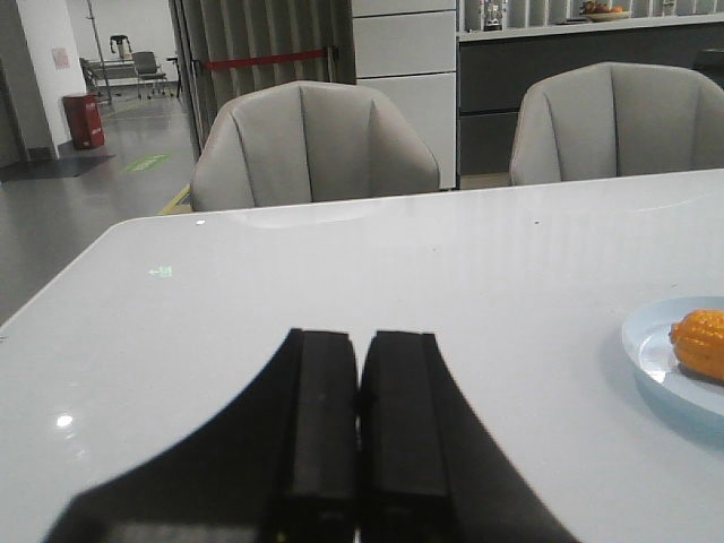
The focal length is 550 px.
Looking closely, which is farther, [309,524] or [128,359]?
[128,359]

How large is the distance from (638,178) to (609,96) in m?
0.27

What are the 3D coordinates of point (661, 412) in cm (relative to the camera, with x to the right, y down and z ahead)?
(20.5, 11.4, 38.5)

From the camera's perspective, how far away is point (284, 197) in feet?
3.83

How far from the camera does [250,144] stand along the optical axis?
3.712 ft

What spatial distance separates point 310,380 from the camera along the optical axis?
0.10 meters

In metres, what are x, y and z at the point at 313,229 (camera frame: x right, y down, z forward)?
(-0.070, -0.025, 0.795)

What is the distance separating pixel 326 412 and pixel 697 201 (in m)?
0.85

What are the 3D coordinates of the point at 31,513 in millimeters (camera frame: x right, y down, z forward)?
(-202, 162, 339)

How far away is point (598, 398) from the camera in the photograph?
1.325 feet

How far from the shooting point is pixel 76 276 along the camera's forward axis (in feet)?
2.26

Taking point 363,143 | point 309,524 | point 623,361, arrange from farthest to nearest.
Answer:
point 363,143 → point 623,361 → point 309,524

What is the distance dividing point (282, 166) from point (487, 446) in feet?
3.66

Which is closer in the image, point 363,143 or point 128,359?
point 128,359

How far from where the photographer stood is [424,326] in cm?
51.6

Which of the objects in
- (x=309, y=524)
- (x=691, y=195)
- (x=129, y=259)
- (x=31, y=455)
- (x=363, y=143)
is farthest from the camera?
(x=363, y=143)

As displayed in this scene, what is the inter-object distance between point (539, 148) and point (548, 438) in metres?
0.77

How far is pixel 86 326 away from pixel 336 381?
21.50 inches

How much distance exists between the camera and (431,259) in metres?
0.66

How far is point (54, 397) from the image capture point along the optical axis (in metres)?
0.45

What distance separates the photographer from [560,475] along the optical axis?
0.34 meters

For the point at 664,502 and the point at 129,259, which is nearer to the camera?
the point at 664,502

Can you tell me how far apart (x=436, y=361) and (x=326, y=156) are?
1099mm
